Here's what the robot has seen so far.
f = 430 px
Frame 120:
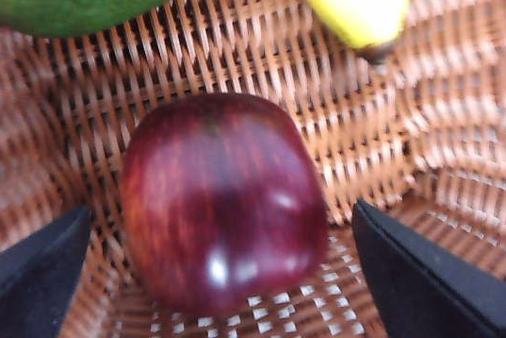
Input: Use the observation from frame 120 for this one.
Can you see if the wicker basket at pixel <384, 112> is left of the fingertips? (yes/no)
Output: No
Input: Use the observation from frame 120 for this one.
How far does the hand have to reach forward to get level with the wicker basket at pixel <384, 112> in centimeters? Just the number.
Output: 5.7
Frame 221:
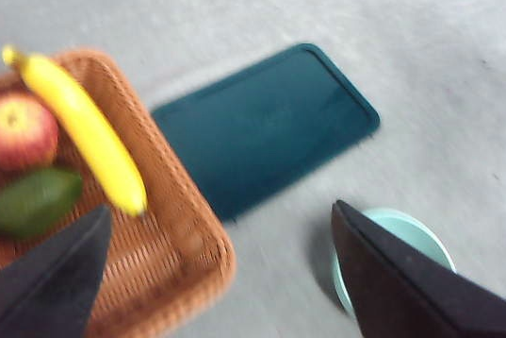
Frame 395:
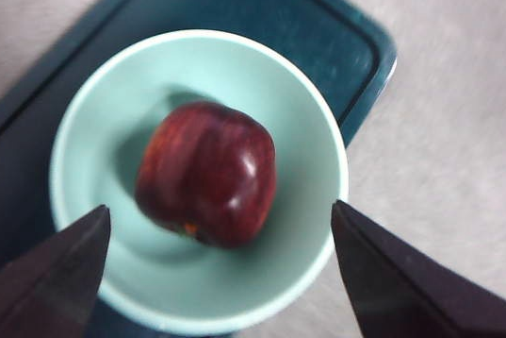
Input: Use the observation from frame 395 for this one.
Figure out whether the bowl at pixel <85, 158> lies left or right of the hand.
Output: left
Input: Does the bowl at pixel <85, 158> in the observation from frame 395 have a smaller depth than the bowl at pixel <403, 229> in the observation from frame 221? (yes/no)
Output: Yes
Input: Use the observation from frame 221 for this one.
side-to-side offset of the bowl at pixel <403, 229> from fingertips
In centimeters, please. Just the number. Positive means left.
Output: -19.3
